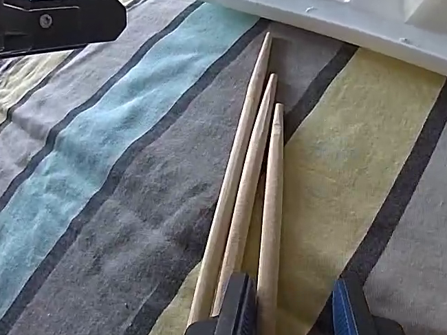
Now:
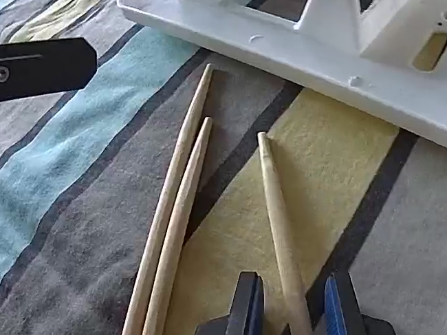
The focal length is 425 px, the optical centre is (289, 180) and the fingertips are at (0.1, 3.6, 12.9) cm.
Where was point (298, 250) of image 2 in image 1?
[365, 179]
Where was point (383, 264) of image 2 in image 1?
[442, 188]
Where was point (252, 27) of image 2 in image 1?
[306, 1]
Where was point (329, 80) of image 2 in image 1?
[383, 38]
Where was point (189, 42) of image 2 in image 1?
[249, 13]
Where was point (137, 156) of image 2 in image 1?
[208, 108]
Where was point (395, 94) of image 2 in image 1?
[440, 50]
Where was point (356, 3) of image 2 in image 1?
out of view
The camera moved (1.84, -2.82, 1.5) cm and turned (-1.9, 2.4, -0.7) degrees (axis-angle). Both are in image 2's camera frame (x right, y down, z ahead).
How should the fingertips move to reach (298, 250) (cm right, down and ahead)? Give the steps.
Match in image 1: (365, 179)
Lens distortion: small
Without the rotation = (365, 179) rotated by (1.9, -2.4, 0.7) degrees = (347, 166)
Disparity in y = 166 − 250 = -84 px
Pixels from centre = 166 − 180 = -14 px
Depth = (focal length × move down − pixels from centre × move ahead) / disparity = (425 × (-2.82) − (-14) × 1.5) / (-84) = (-1198.5 − (-21)) / (-84) = -1177.5 / (-84) = 14.0 cm
Right of the camera = (x − centre x) × depth / focal length = (298 − 289) × 14.0 / 425 = 0.3 cm
Down from the camera = (y − centre y) × depth / focal length = (250 − 180) × 14.0 / 425 = 2.3 cm
From the fingertips = (right, down, depth) − fingertips = (0.3, 2.3, 14.0) − (0.1, 3.6, 12.9) = (0.2, -1.3, 1.1) cm
Is that point where the fingertips would close? maybe
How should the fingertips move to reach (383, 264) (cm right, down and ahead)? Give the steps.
Match in image 1: (442, 188)
Lens distortion: small
Without the rotation = (442, 188) rotated by (1.9, -2.4, 0.7) degrees = (422, 176)
Disparity in y = 176 − 264 = -88 px
Pixels from centre = 176 − 180 = -4 px
Depth = (focal length × move down − pixels from centre × move ahead) / disparity = (425 × (-2.82) − (-4) × 1.5) / (-88) = (-1198.5 − (-6)) / (-88) = -1192.5 / (-88) = 13.6 cm
Right of the camera ≈ 3.1 cm
Down from the camera ≈ 2.8 cm
From the fingertips = (right, down, depth) − fingertips = (3.1, 2.8, 13.6) − (0.1, 3.6, 12.9) = (3.0, -0.8, 0.7) cm
Is that point where the fingertips would close? maybe
